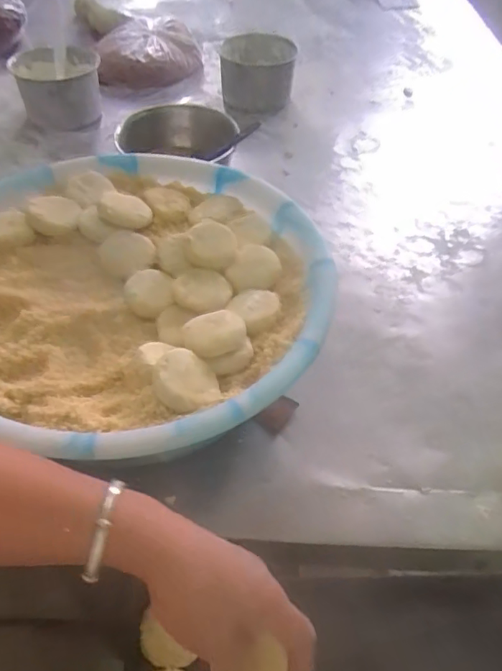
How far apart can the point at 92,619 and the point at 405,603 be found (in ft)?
2.42

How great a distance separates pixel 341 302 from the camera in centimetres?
68.1

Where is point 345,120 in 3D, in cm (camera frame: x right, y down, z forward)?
(16.7, -38.3, 96.8)

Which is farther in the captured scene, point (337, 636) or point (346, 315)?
point (346, 315)

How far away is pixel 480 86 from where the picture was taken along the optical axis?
1.10 metres

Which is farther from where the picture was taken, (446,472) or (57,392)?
(446,472)

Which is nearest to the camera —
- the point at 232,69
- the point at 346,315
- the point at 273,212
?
the point at 273,212

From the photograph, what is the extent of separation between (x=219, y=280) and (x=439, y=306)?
0.31 meters

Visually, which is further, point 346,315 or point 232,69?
point 232,69

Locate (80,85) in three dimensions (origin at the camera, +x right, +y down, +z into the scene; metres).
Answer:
(-0.276, -0.403, 0.866)

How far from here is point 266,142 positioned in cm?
93.2

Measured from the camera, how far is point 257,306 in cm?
51.9

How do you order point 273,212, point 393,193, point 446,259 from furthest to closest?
point 393,193, point 446,259, point 273,212

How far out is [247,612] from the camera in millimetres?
332

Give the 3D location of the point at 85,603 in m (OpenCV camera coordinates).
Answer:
(-0.327, 0.530, 1.019)

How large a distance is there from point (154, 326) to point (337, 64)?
2.598ft

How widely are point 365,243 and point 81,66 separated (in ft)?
1.94

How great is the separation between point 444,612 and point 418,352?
0.893 ft

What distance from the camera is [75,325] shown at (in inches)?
19.66

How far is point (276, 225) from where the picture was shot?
0.60 m

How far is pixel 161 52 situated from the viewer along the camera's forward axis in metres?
1.03

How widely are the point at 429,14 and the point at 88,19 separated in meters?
0.82

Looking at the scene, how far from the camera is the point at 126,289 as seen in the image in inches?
21.15
